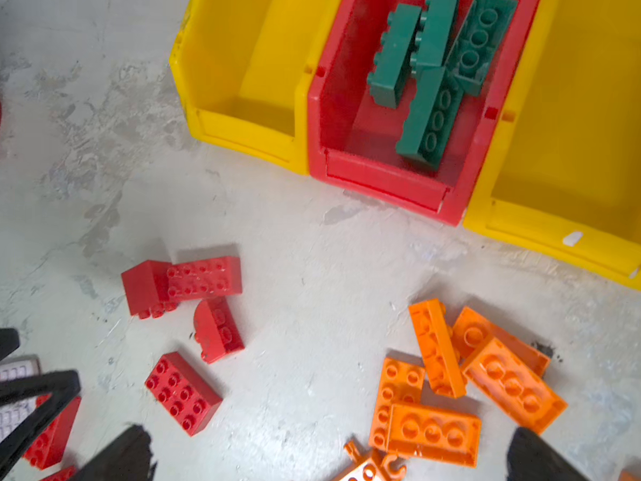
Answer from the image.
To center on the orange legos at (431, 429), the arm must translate right.
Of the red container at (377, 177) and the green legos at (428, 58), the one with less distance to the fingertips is the red container.
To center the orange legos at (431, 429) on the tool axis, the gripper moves 3.0 inches to the right and 5.5 inches down.
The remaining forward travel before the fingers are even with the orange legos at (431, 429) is 4.7 inches.
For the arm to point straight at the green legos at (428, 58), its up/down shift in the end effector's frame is 3.3 inches up.
